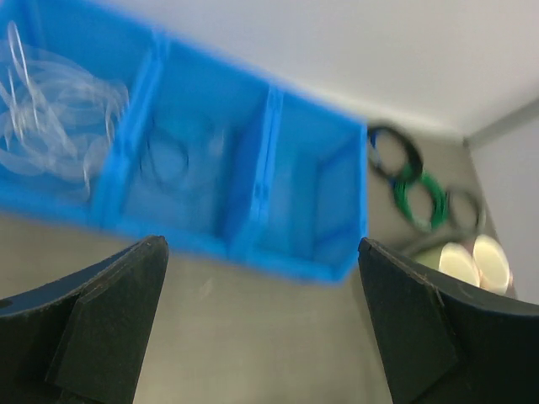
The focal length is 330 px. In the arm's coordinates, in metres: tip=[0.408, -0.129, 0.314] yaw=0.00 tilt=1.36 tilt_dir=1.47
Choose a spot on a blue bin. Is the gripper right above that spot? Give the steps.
Blue bin: pixel (225, 164)
Where the gripper would land: (160, 318)
Offset right in the picture ≈ 0.061 m
Offset up in the picture ≈ 0.220 m
Picture right, in the arm's axes = (cos(yaw), sin(yaw)) = (cos(0.00), sin(0.00)) = (1.000, 0.000)
Picture up, in the arm's axes = (-sin(yaw), cos(yaw)) = (0.000, 1.000)
Move = offset right × picture right + offset up × picture up = 0.061 × (1.000, 0.000) + 0.220 × (0.000, 1.000) = (0.061, 0.220) m
Goal = tip + move = (0.408, -0.129) + (0.061, 0.220) = (0.469, 0.091) m
Length of the move = √(0.061² + 0.220²) = 0.228 m
Lined up (within 0.02 m)? 0.228 ≥ 0.02, so no
